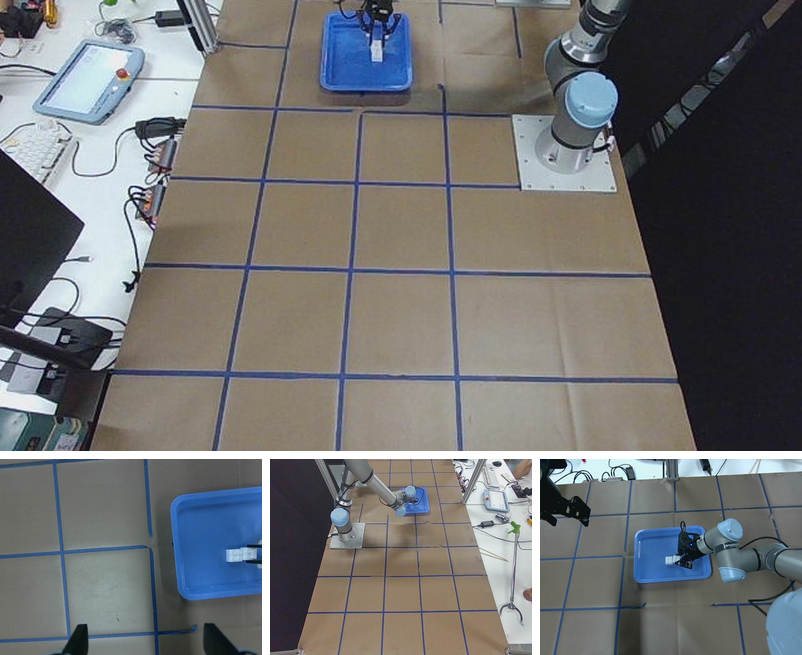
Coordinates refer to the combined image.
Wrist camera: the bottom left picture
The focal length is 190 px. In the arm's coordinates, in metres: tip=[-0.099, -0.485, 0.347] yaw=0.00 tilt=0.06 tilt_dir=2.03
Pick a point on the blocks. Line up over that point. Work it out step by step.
Blocks: at (241, 554)
Spot straight below the gripper: (140, 572)
Gap right in the image ≈ 0.258 m
Gap up in the image ≈ 0.044 m
Image right, in the arm's axes = (cos(yaw), sin(yaw)) = (cos(0.00), sin(0.00)) = (1.000, 0.000)
Image up, in the arm's axes = (-sin(yaw), cos(yaw)) = (0.000, 1.000)
Move = gap right × image right + gap up × image up = 0.258 × (1.000, 0.000) + 0.044 × (0.000, 1.000) = (0.258, 0.044) m
New position = tip + move = (-0.099, -0.485) + (0.258, 0.044) = (0.159, -0.441) m
Length of the move = √(0.258² + 0.044²) = 0.262 m
Lined up already (within 0.02 m)? 0.262 ≥ 0.02, so no
